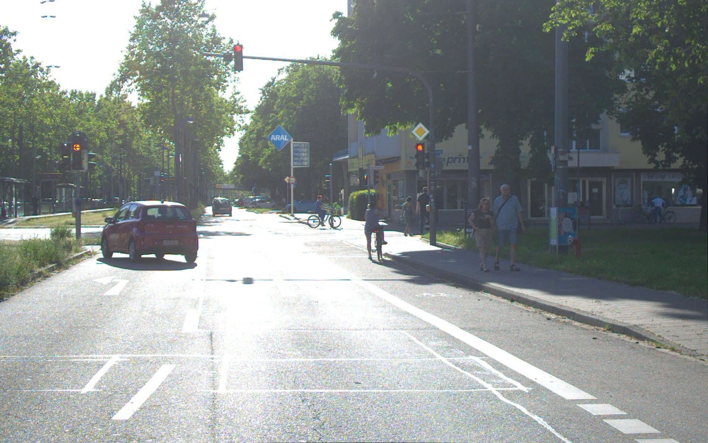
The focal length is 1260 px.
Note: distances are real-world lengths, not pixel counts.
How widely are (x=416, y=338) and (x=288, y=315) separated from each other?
10.1ft

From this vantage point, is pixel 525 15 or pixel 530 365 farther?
pixel 525 15

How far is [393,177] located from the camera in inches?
3049

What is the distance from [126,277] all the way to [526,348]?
13.1m

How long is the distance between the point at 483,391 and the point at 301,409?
1955 mm

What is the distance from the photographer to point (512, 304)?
1902 cm

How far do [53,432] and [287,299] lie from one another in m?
11.5

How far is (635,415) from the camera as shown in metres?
8.84

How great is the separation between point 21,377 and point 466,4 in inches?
1275

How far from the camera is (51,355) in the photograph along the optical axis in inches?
470

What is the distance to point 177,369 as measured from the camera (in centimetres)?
1109

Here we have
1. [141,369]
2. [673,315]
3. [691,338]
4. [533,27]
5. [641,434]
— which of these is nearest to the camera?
[641,434]

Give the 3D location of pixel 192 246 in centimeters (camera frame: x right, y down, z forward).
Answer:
(-386, 69, 3056)

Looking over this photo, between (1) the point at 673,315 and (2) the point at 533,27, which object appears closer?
(1) the point at 673,315

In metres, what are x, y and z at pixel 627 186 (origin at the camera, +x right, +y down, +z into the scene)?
(15.78, -1.74, 72.18)

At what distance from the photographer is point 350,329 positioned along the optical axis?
15.1 m

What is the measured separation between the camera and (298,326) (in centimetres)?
1499

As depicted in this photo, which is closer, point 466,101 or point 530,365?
point 530,365

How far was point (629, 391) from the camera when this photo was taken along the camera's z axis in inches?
398

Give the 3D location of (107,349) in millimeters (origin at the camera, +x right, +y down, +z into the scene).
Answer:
(-2408, 1299, 12441)

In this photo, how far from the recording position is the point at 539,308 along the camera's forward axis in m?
18.4

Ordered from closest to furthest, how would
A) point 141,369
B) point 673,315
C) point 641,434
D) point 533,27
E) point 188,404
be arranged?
point 641,434
point 188,404
point 141,369
point 673,315
point 533,27

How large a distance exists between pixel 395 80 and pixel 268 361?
2964cm
